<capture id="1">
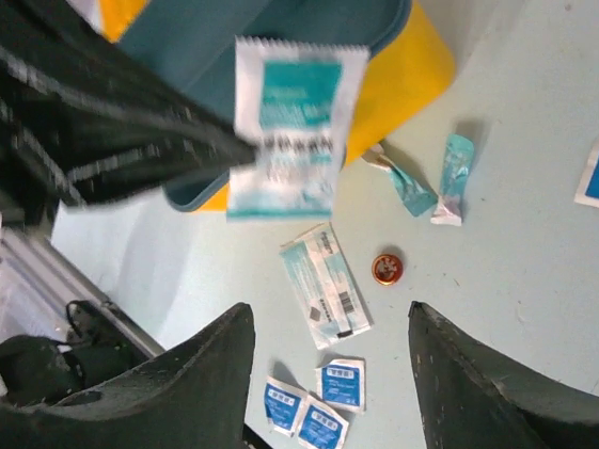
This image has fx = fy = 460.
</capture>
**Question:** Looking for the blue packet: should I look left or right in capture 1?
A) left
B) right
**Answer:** B

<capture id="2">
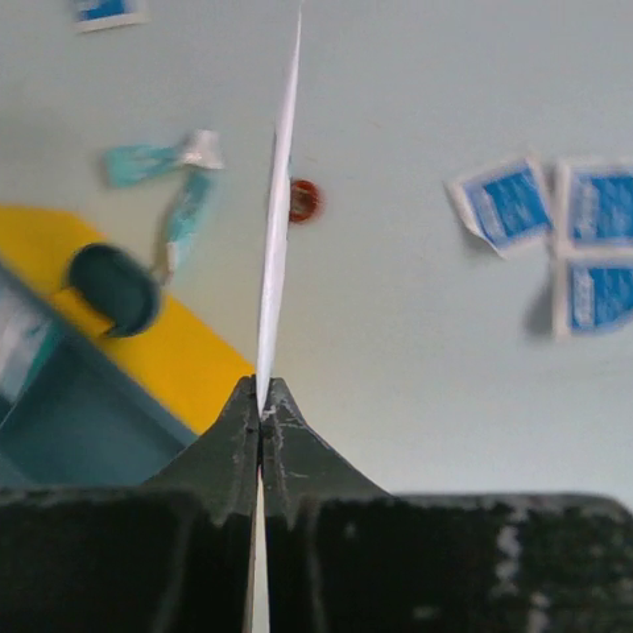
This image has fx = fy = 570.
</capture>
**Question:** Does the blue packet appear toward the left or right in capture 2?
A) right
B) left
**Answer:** A

